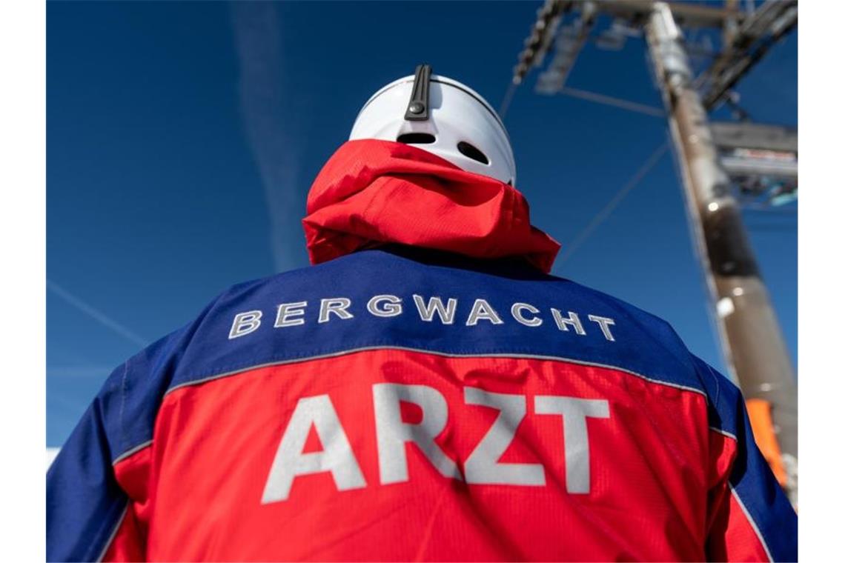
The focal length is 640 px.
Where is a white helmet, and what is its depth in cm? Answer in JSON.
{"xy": [440, 123], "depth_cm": 86.9}
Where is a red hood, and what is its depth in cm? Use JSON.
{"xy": [416, 207], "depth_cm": 63.6}
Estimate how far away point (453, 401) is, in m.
0.524
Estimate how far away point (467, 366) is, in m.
0.545
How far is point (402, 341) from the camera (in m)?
0.539
